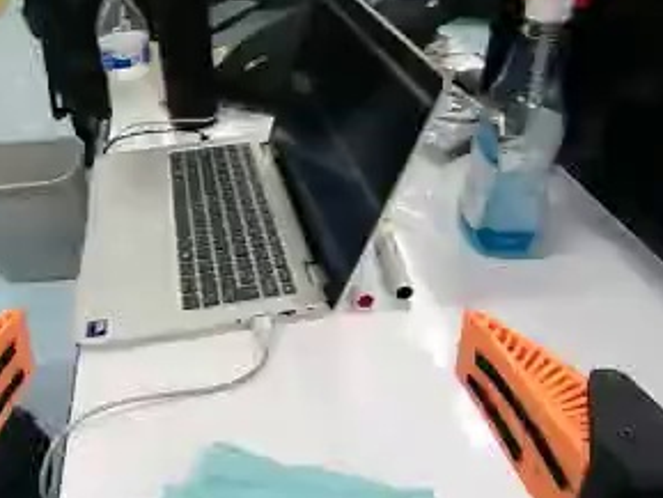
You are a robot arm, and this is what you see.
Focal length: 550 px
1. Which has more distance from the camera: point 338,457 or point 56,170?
point 56,170
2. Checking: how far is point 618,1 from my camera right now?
roughly 48.7cm
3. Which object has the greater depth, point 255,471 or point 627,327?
point 627,327
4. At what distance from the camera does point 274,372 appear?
roughly 44.6cm
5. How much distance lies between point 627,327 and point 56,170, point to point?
roughly 142.3cm
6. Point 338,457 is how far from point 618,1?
roughly 43.1cm
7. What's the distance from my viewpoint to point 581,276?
roughly 54.8cm
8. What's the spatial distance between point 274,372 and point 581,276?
roughly 29.7cm
